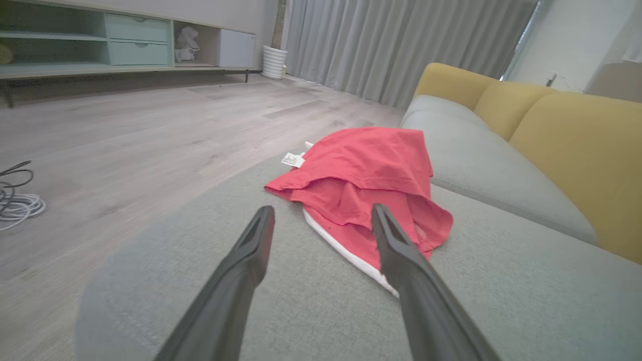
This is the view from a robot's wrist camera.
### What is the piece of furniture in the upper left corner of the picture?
A low cabinet with shelves and drawers

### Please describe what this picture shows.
A gripper is positioned over a grey surface on which a crumpled red cloth with a white edge lies, with a yellow and grey sofa, a low cabinet and grey curtains visible in the room beyond.

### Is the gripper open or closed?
The gripper is open.

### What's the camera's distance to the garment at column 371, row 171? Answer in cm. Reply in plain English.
Depth: 32.2 cm.

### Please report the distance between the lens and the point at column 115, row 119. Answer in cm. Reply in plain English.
About 127.6 cm from the camera.

